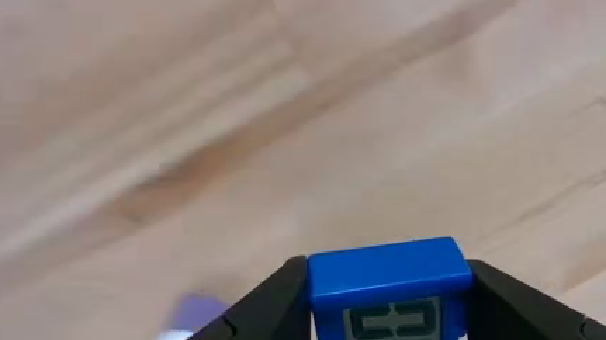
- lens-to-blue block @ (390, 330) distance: 3.6 inches.
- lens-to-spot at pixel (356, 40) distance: 6.6 inches.
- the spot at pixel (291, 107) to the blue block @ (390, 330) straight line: 3.9 inches.
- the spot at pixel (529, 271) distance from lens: 7.6 inches.
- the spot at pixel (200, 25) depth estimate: 6.4 inches.
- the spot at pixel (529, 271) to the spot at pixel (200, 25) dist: 6.6 inches.
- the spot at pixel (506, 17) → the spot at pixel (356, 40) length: 2.3 inches.
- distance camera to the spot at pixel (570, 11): 6.8 inches.
